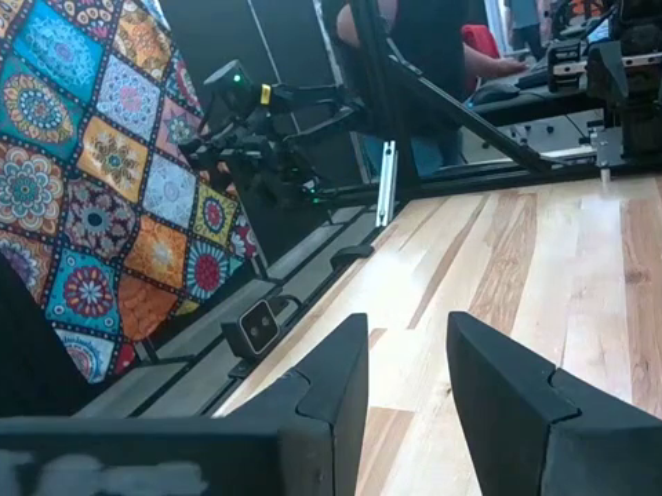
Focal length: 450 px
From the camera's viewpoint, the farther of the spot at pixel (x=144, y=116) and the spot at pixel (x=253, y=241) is the spot at pixel (x=253, y=241).
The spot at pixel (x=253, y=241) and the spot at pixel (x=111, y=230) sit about 0.88 m from each other.
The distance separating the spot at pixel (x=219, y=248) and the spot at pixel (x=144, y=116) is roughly 0.76 m.
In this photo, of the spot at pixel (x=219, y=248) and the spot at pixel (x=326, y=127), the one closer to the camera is the spot at pixel (x=326, y=127).
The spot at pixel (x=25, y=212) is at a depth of 1.74 m.
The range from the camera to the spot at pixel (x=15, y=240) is 1.70 m.
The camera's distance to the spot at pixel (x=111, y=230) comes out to 2.02 m.
